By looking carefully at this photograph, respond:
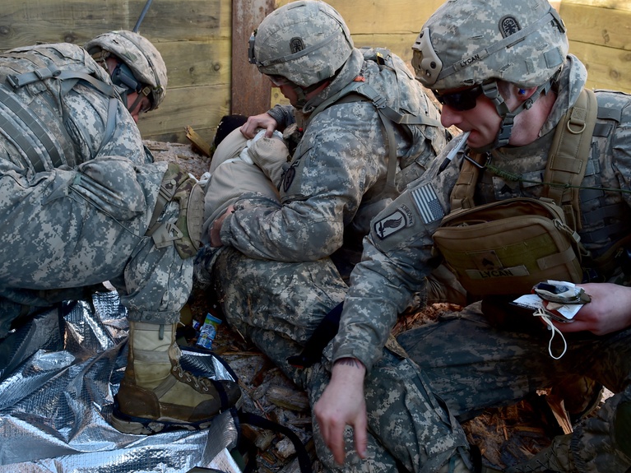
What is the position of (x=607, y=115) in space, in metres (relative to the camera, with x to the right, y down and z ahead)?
(1.04, -0.43, 2.32)

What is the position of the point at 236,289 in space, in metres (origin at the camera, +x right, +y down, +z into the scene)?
(-0.41, 0.27, 3.25)

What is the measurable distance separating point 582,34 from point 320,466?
20.3ft

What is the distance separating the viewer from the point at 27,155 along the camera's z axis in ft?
8.15

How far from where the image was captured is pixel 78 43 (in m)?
4.25

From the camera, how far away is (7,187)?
2.32 metres

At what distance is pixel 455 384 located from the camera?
2.77 metres

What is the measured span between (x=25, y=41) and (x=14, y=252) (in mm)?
2196

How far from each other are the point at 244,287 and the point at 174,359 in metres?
0.54

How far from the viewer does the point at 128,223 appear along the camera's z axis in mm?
2647

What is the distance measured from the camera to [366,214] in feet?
11.8

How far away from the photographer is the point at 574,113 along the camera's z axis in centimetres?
233

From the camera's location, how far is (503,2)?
7.24 feet

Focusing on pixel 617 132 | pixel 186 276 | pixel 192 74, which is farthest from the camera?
pixel 192 74

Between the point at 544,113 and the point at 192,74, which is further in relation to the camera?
the point at 192,74

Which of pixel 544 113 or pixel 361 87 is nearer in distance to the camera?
pixel 544 113

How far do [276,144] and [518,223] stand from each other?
1847 millimetres

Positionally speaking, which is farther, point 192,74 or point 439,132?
point 192,74

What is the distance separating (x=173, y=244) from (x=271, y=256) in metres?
0.55

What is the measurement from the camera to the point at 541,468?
8.09 ft

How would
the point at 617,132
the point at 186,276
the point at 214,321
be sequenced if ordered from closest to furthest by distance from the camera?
the point at 617,132 → the point at 186,276 → the point at 214,321

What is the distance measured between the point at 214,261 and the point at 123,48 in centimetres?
118

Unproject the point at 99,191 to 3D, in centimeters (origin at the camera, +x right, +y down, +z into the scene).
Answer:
(-87, -18, 252)
